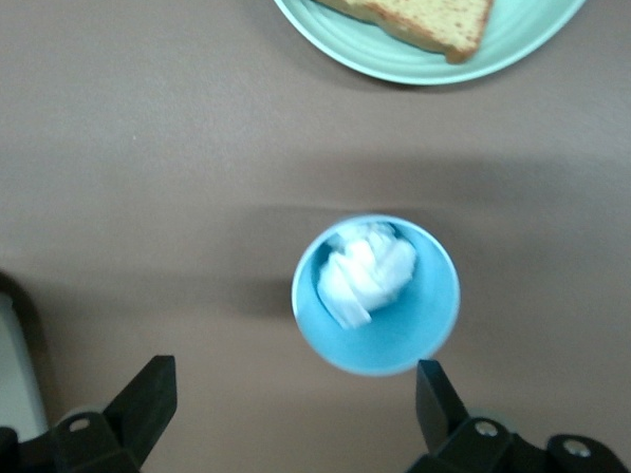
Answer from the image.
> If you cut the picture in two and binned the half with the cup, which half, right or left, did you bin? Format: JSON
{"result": "right"}
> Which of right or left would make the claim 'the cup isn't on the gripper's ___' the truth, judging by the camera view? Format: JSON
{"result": "left"}
